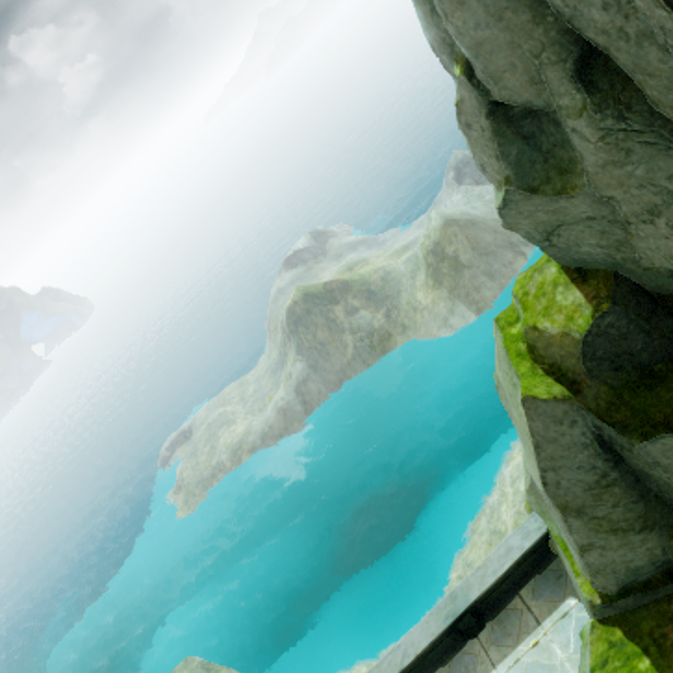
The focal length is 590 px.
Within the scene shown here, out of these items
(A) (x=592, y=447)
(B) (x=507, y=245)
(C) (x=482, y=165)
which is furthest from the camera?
(B) (x=507, y=245)

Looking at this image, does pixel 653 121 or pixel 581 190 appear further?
pixel 581 190

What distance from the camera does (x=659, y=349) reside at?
1113 cm

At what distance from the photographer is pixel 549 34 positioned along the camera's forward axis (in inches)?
266

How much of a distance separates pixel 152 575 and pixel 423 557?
29.8m

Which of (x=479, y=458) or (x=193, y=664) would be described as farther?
(x=479, y=458)

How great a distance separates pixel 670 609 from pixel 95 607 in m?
57.2

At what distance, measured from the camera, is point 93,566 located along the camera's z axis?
251 feet

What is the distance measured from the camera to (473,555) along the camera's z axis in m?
30.4

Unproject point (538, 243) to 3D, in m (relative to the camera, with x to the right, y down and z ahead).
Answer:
(3.79, -1.78, 11.02)

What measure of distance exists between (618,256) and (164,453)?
62.9 meters

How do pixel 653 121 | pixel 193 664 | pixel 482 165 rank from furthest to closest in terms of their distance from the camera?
pixel 193 664
pixel 482 165
pixel 653 121

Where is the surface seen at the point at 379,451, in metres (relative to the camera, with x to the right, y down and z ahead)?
(3.28, 8.56, 46.81)

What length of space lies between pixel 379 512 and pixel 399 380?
9.98m

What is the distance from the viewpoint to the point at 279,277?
225ft

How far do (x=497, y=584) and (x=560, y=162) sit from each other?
11.1 metres

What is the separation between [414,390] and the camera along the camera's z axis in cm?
4649

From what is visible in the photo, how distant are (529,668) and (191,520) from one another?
44.3 meters

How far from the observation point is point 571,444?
1159 cm

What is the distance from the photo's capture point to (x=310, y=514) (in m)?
48.0

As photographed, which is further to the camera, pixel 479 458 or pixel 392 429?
pixel 392 429

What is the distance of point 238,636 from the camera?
4324 centimetres

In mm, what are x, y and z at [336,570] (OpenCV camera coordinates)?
(0, 16194, 43960)
